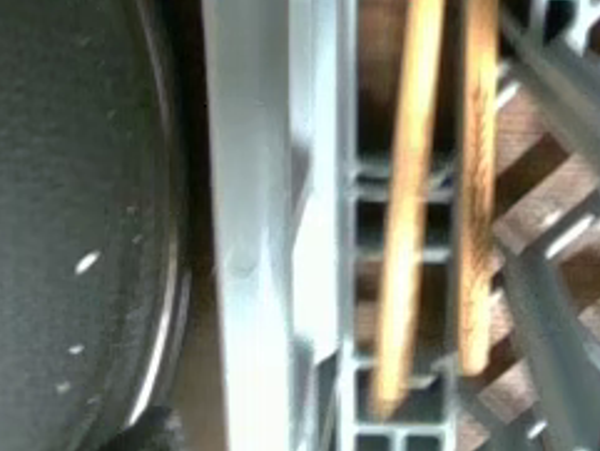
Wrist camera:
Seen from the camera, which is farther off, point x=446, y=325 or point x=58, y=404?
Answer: point x=58, y=404
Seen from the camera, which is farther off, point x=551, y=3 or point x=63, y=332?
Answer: point x=63, y=332
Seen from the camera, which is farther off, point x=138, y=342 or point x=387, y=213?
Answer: point x=138, y=342
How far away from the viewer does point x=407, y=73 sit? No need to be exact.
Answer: 18 cm
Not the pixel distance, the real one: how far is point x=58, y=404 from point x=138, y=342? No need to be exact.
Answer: 3 cm
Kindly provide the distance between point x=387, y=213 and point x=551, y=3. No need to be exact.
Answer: 6 cm
